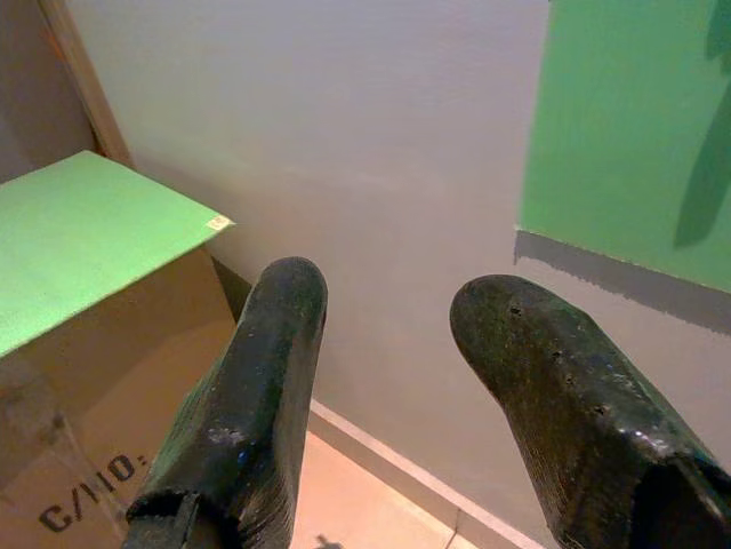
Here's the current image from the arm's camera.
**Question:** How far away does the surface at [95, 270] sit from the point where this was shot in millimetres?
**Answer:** 491 millimeters

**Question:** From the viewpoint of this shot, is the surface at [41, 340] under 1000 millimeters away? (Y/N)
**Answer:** Y

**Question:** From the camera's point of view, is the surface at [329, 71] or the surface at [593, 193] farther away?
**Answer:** The surface at [329, 71]

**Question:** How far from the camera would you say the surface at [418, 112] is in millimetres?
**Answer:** 362 millimeters

